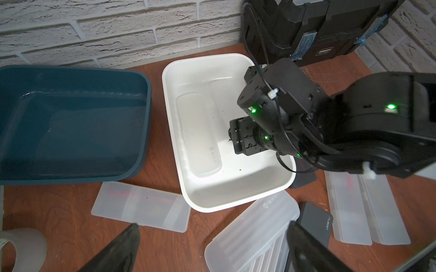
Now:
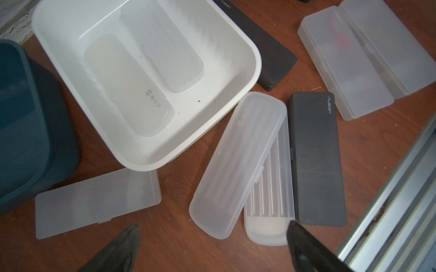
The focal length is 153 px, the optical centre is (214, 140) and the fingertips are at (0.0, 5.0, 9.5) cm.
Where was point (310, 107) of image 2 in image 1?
[314, 218]
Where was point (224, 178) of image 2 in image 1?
[238, 238]
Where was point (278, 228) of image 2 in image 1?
out of view
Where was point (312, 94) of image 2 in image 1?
[319, 209]
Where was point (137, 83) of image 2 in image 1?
[205, 137]
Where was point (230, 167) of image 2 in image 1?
[245, 232]
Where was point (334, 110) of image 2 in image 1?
[330, 229]
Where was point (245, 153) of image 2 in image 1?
[260, 228]
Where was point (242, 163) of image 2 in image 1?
[255, 235]
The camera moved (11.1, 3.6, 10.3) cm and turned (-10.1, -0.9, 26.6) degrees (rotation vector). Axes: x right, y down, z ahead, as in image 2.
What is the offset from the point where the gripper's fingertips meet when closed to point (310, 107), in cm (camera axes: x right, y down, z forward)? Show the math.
Same point in image 1: (314, 218)
Lens distortion: small, but non-square pixels can throw off triangulation
Depth: about 25.3 cm
Right of the camera: about 15.9 cm
Down from the camera: about -5.0 cm
From the fingertips = (right, down, depth) - fingertips = (15.9, -5.0, 25.3) - (0.0, 5.0, 9.5) = (15.9, -10.0, 15.8) cm
If I closed now, would that point be between the fingertips? no
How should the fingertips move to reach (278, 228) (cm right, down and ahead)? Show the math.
Same point in image 1: out of view, so can't triangulate
Depth: about 23.5 cm
Right of the camera: about 9.8 cm
Down from the camera: about 12.7 cm
From the fingertips = (right, down, depth) - fingertips = (9.8, 12.7, 23.5) - (0.0, 5.0, 9.5) = (9.8, 7.7, 14.0) cm
If I closed now, would that point be between the fingertips? no
